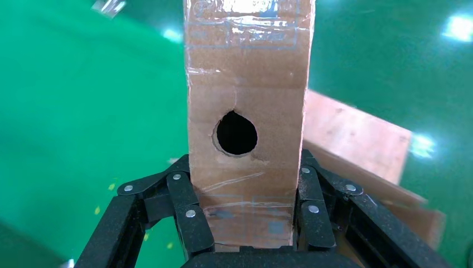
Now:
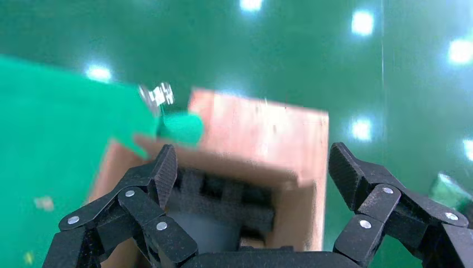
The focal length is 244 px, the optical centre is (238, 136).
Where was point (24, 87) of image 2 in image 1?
[161, 49]
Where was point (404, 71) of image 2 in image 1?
out of view
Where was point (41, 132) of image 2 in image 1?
[171, 92]
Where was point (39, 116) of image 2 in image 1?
[171, 78]
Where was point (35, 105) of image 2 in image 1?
[169, 67]
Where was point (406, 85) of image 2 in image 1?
out of view
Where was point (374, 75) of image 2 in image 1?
out of view
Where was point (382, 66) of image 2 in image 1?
out of view
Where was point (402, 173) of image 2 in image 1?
out of view
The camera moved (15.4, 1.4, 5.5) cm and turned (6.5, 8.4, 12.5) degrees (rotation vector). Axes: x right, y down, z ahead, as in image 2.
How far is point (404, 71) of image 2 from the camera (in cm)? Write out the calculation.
Match in image 1: out of view, so can't triangulate
Depth by eye ≈ 61.1 cm
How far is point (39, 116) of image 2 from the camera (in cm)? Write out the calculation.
Match in image 1: (171, 78)
Lens distortion: small
Without the rotation = (171, 78) rotated by (-6.5, -8.4, -12.5) degrees = (124, 124)
Disparity in x = 124 - 39 = 85 px
Pixels from centre = 124 - 238 = -114 px
Depth = (focal length · move right - pixels from centre · move ahead) / disparity = (244 · 15.4 - (-114) · 5.5) / 85 = (3757.6 - (-627)) / 85 = 4384.6 / 85 = 51.6 cm
